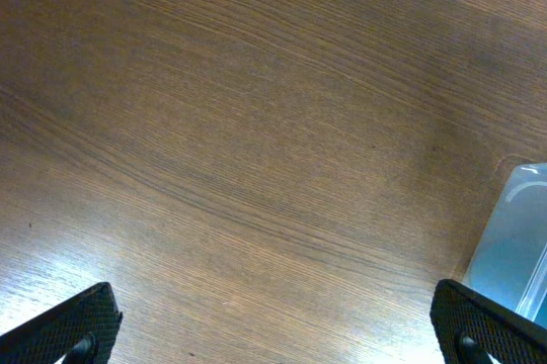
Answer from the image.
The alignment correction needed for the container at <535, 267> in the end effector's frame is 16.6 cm to the right and 6.9 cm down.
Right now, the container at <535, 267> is 20.2 cm from the gripper tips.
